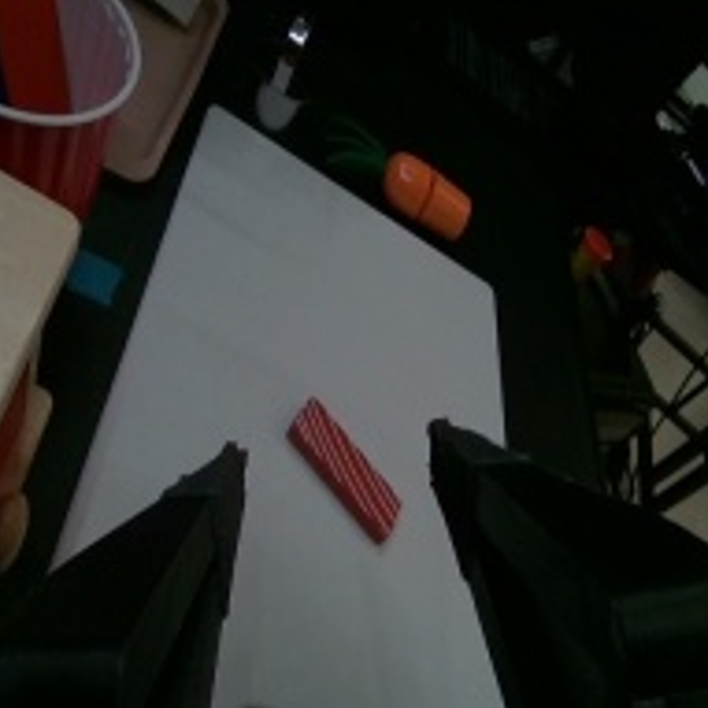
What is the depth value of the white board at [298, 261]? Along the camera's viewing axis, the white board at [298, 261] is 44.0 centimeters out.
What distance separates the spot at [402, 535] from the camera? The estimated depth of the spot at [402, 535] from the camera is 37.9 centimeters.
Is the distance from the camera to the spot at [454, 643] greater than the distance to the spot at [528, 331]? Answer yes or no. no
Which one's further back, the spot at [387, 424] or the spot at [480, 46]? Out of the spot at [387, 424] and the spot at [480, 46], the one further from the camera is the spot at [480, 46].
